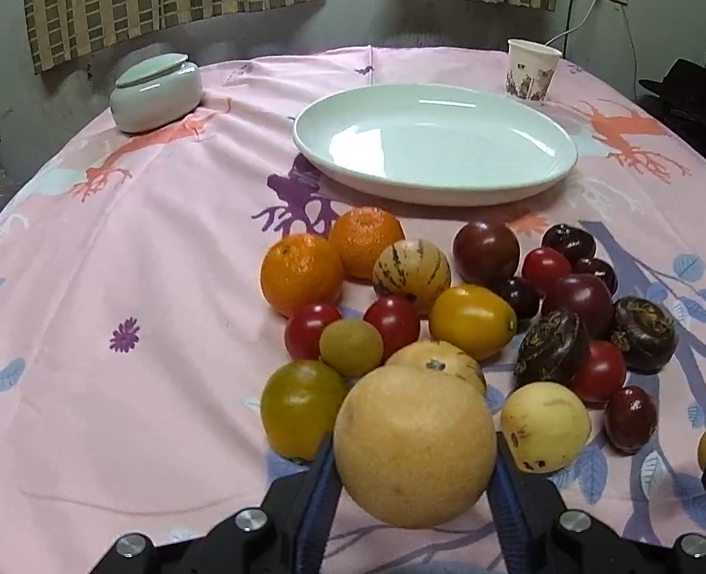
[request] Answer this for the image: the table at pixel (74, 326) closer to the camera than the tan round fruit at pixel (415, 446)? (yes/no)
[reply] no
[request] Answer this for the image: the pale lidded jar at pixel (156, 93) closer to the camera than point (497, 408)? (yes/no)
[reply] no
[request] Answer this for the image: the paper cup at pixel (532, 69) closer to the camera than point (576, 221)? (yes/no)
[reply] no
